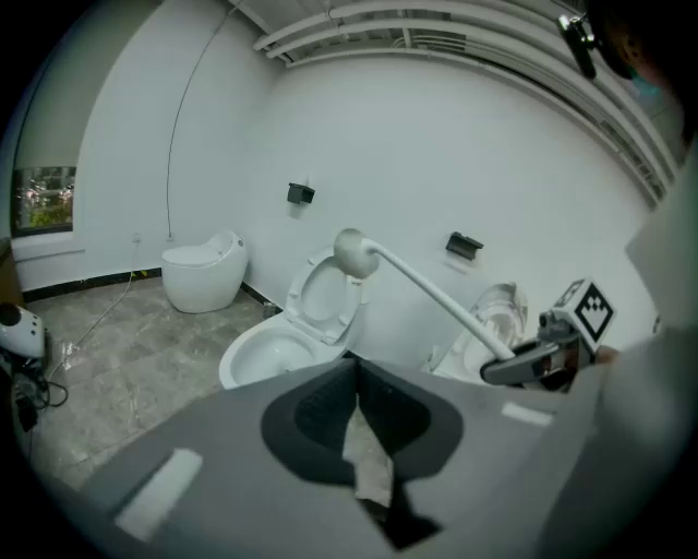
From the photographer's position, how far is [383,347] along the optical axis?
1105 millimetres

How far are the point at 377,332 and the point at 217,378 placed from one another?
40.53 inches

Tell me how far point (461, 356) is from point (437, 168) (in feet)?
3.469

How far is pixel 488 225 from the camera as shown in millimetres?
799

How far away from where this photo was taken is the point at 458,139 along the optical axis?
74.3 cm

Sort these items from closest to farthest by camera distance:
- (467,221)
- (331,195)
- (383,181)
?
(467,221), (383,181), (331,195)

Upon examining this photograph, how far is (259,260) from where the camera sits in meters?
1.432

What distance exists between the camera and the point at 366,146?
0.948 metres

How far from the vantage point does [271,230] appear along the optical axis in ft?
4.352

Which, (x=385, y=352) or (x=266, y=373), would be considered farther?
(x=385, y=352)

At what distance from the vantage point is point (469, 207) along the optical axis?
81.9cm

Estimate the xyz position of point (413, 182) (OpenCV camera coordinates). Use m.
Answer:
(0.373, -0.590, 0.902)

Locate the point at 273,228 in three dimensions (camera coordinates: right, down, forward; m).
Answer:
(-0.693, -0.431, 1.314)

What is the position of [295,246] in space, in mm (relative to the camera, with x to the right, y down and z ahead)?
(-466, -258, 1263)

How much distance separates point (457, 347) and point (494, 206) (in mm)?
841

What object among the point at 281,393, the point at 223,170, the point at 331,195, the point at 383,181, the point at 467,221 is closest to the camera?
the point at 281,393

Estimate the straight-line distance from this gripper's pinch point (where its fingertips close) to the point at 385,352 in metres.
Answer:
1.123

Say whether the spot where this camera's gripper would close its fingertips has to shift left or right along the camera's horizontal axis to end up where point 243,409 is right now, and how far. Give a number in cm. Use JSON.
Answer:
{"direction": "left", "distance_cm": 5.0}

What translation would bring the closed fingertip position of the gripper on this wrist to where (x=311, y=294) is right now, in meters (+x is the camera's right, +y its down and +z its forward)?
(-0.225, 0.029, 0.726)

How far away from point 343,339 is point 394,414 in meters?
0.753

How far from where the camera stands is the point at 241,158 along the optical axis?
1.292 m

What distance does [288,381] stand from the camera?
7.3 centimetres

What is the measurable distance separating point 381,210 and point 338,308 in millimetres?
671

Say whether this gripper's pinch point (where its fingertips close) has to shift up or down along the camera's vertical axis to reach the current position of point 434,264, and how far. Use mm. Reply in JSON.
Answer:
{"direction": "up", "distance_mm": 137}

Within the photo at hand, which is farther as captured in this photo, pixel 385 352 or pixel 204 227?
pixel 204 227

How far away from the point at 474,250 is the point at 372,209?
26.35 inches

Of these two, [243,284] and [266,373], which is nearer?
[266,373]
